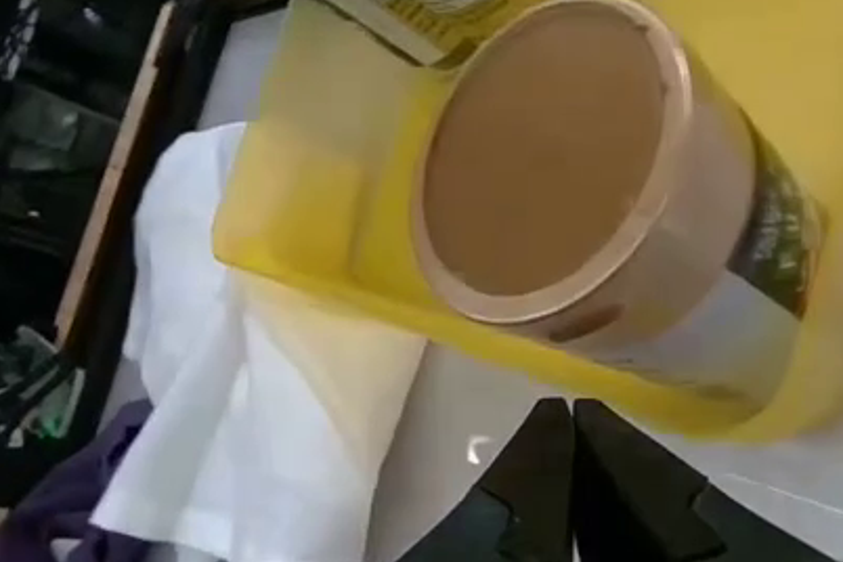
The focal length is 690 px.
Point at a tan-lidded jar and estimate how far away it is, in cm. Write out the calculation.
Position in the image: (617, 217)
Opposite edges: (575, 351), (679, 40)
Apparent span = √((679 − 575)² + (351 − 40)²) = 328 px
True span ≈ 5.0 cm
Depth = focal length × true span ÷ apparent span = 690 × 5.0 ÷ 328 = 10.5 cm
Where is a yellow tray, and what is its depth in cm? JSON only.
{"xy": [823, 15], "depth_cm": 21.3}
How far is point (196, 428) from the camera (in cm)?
29.0
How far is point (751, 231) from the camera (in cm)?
11.3
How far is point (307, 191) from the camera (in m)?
0.311
